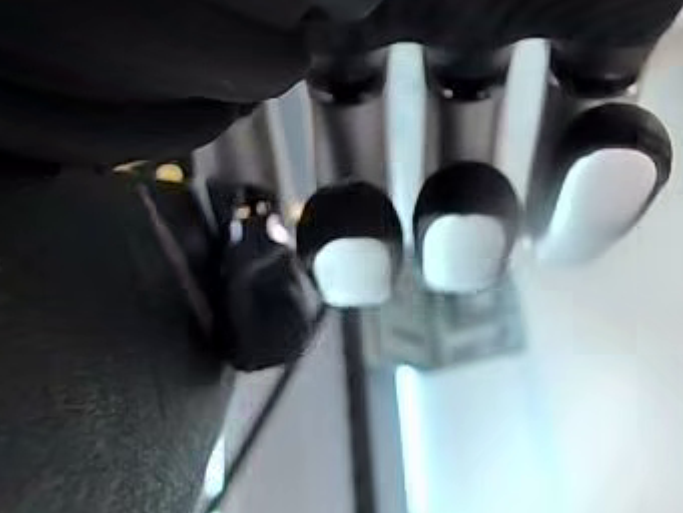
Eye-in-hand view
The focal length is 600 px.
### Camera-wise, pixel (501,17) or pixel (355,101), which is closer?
pixel (501,17)

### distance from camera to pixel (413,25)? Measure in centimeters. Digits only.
8.2

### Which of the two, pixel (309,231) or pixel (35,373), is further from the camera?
pixel (309,231)

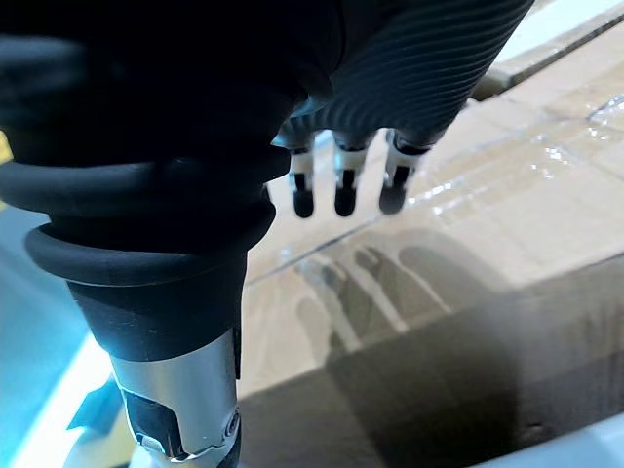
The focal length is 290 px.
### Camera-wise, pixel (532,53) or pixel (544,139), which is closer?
pixel (544,139)

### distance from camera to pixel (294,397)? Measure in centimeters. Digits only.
15.0

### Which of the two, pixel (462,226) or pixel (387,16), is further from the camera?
pixel (462,226)

